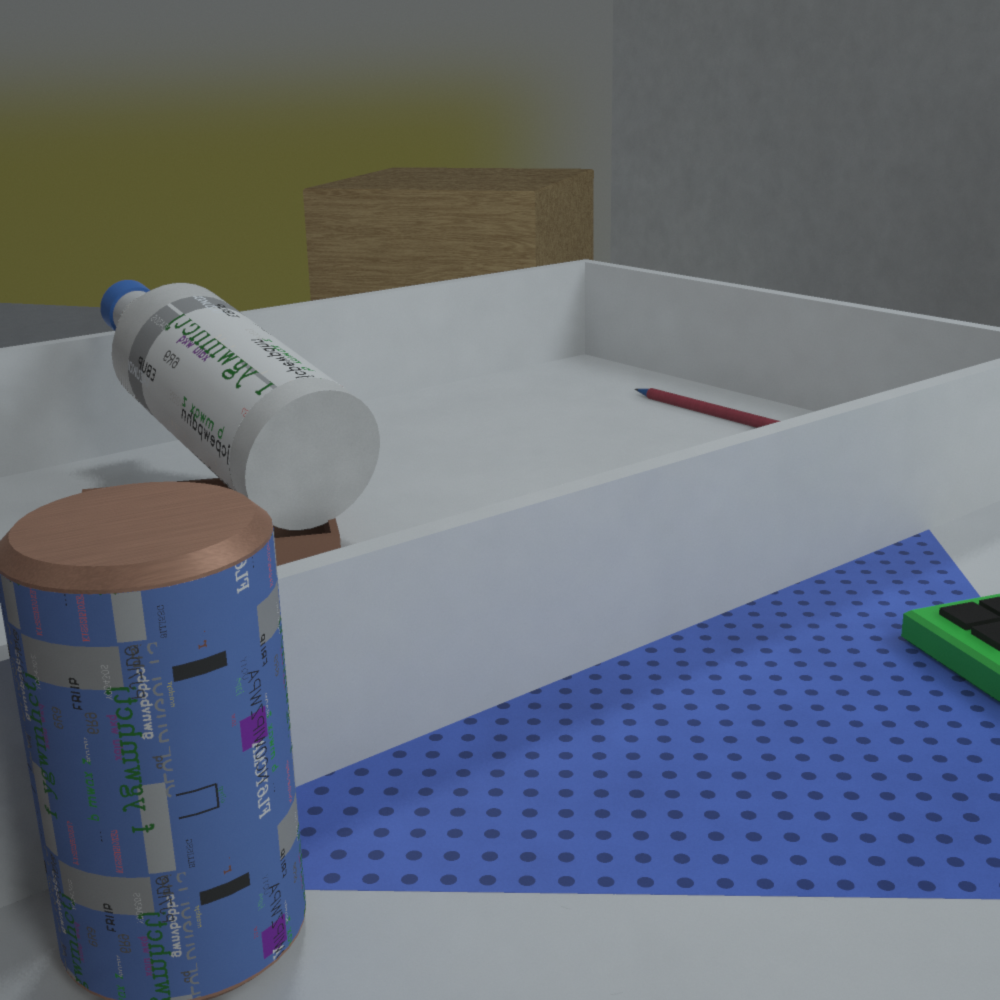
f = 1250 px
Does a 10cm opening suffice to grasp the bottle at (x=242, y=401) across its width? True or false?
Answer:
True.
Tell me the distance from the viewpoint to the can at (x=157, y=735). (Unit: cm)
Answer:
28.9cm.
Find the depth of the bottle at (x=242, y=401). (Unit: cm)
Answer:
55.0cm.
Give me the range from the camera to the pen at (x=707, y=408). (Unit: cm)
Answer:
80.7cm.
